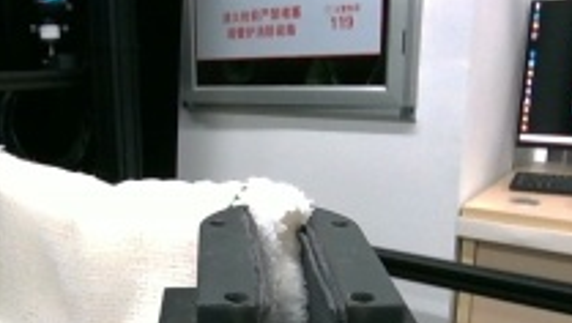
Work out how far the surface at 250,6 is from the cloth at pixel 56,302. Measure in m. Answer: The real-world distance between the surface at 250,6 and the cloth at pixel 56,302 is approximately 1.33 m.
I'd like the distance from the camera to the cloth at pixel 56,302. Measure in m. Answer: Looking through the camera, the cloth at pixel 56,302 is about 0.15 m away.
Say how far the surface at 461,288 is from the surface at 392,113. Measure in m. Answer: Between the surface at 461,288 and the surface at 392,113, the distance is 0.45 m.
I'd like the distance from the camera to the surface at 212,53. Measure in m. Answer: In this image, the depth of the surface at 212,53 is roughly 1.51 m.
What's the z-distance of the surface at 554,105 from the camera (m)? Answer: In camera coordinates, the surface at 554,105 has a depth of 1.54 m.
How much more depth does the surface at 258,58 have than the surface at 283,234 (m)? Answer: Relative to the surface at 283,234, the surface at 258,58 is further back by 1.34 m.
What's the range from the camera to the surface at 392,113 (m)? Answer: From the lens, the surface at 392,113 is about 1.29 m away.
Need to know how much deeper the surface at 250,6 is than the surface at 461,288. Measure in m. Answer: In this image, the surface at 250,6 is behind the surface at 461,288 by roughly 0.46 m.
